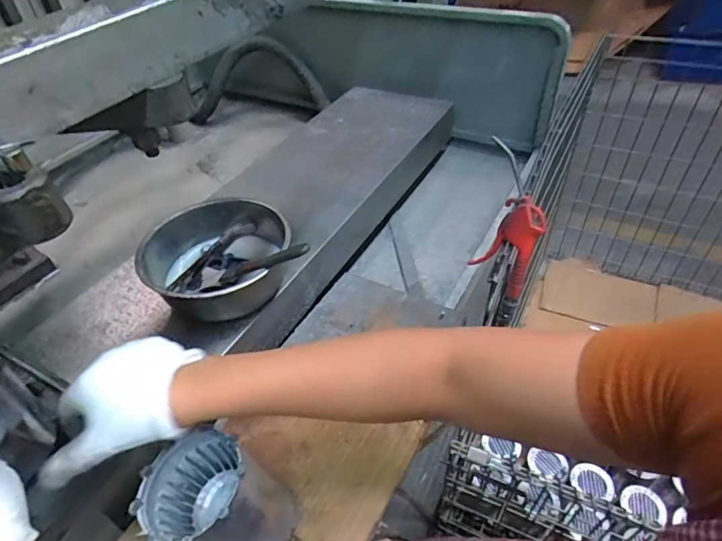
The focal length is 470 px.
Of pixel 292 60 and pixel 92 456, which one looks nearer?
pixel 92 456

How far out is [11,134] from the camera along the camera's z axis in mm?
227

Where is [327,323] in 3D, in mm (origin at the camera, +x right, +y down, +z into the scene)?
(-48, 76, 659)

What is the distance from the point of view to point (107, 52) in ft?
0.838

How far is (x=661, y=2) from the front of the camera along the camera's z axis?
6.184ft

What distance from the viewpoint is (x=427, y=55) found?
0.955m

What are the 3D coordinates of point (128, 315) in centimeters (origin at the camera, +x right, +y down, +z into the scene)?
(-30.7, 5.9, 61.4)

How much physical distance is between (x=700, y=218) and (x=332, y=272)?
3.707ft

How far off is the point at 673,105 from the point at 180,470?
1.370 metres

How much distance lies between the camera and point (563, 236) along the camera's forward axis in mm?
1522

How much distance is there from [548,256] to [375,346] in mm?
1351

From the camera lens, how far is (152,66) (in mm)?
283

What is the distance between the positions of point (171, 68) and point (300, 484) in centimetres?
40.8

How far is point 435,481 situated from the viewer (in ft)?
3.925

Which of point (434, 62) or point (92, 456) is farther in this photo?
point (434, 62)

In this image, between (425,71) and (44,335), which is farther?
(425,71)

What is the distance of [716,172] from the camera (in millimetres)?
1198

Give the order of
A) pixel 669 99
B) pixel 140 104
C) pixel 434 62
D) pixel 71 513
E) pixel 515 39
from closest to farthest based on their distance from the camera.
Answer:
1. pixel 140 104
2. pixel 71 513
3. pixel 515 39
4. pixel 434 62
5. pixel 669 99

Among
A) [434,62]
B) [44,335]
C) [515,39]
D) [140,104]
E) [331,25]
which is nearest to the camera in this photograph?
[140,104]

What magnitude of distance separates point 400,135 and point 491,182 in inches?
8.19

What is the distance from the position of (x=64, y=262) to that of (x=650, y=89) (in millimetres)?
1395

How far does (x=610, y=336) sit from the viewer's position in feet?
0.943

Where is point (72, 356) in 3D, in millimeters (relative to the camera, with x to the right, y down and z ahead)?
(-357, 107, 578)
